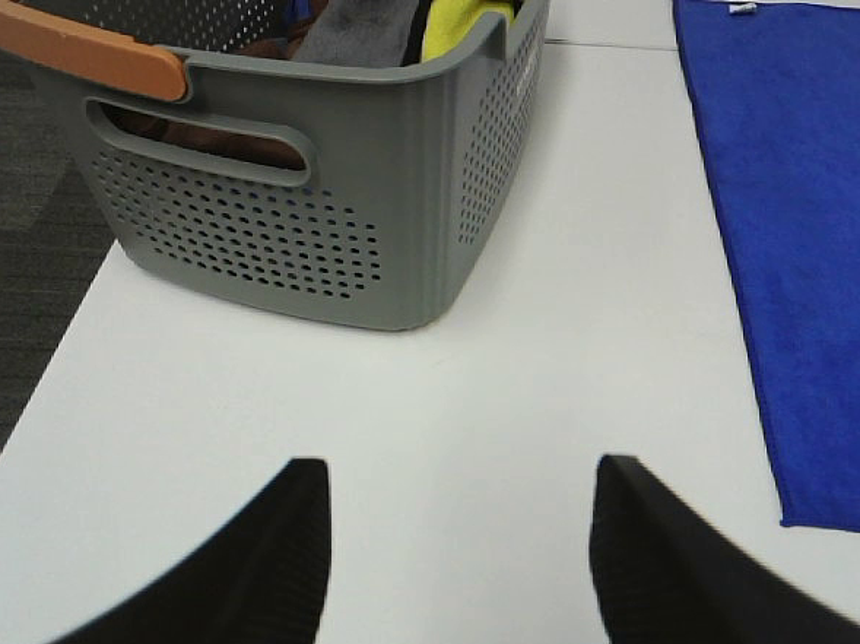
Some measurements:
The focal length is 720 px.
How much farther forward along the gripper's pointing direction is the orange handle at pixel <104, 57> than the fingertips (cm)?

About 24.9 cm.

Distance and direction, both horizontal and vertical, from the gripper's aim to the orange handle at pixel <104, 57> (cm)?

Left 15.7 cm, up 6.6 cm.

